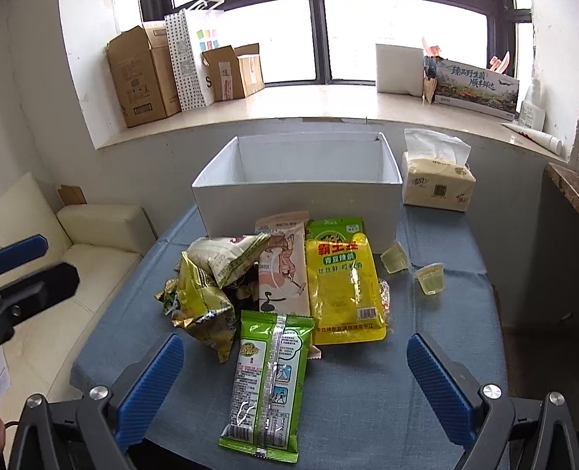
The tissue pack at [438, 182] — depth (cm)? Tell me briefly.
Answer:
Close to 42.3cm.
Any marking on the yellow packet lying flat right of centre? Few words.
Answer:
large printed characters near the top
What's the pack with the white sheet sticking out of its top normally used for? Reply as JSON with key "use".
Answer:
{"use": "dispensing tissues for wiping or cleaning"}
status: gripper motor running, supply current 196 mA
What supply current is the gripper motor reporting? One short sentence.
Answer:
The gripper motor is reporting 196 mA.
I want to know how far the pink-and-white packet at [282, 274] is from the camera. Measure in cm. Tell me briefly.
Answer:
30.3cm or so.
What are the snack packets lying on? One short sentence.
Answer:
They're lying on a blue-grey tabletop.
